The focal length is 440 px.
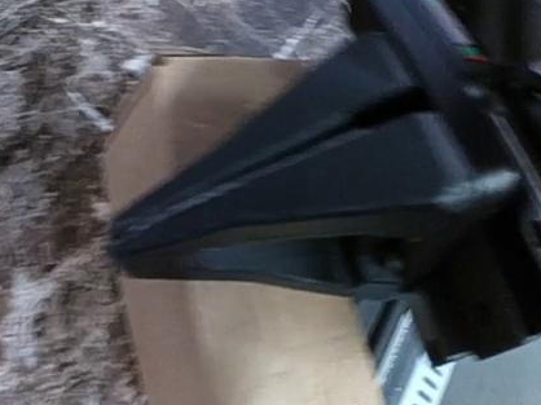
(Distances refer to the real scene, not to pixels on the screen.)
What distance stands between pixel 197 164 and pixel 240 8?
0.664 feet

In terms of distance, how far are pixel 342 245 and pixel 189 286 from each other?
0.145 ft

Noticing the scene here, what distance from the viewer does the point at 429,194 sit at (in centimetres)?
7.5

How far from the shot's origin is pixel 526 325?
8.0 centimetres

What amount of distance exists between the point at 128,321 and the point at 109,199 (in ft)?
0.182

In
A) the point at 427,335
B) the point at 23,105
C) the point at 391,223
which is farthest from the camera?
the point at 23,105

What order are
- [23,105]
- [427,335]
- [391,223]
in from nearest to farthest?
[391,223], [427,335], [23,105]

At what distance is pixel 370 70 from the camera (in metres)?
0.088

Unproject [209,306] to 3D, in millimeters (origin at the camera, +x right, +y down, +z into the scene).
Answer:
(-17, 29, 122)

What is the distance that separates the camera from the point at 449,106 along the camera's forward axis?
0.080 meters

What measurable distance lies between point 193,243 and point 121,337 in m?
0.120

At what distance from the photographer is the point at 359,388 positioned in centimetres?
13.9

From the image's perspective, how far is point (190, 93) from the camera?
126 mm

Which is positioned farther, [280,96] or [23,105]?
[23,105]

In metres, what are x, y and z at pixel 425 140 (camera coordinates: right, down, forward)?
(0.028, -0.011, 0.078)

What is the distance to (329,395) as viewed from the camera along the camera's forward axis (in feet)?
0.436

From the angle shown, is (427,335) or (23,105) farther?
(23,105)

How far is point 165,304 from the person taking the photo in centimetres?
14.1

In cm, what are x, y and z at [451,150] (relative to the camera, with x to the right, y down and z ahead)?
(3.3, -0.9, 7.6)

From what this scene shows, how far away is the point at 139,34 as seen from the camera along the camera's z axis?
222 millimetres

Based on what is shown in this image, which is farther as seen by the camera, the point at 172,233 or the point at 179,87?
the point at 179,87

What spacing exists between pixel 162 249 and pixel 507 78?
84 millimetres
